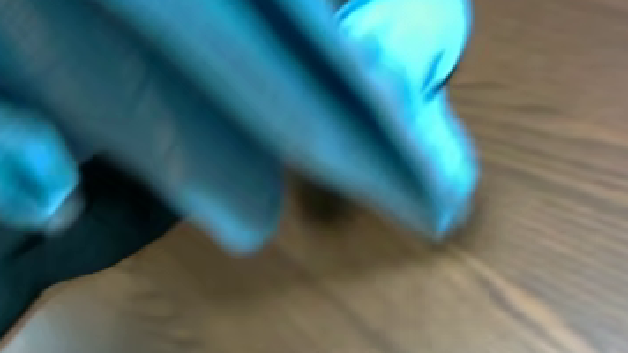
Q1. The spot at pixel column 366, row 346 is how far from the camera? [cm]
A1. 36.0

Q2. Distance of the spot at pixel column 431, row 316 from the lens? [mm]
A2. 357

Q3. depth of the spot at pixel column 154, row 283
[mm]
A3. 451

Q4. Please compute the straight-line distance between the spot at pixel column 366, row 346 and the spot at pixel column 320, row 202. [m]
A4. 0.118

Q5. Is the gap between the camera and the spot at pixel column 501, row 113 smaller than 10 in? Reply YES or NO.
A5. NO.

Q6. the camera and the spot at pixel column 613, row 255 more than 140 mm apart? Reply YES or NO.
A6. YES.

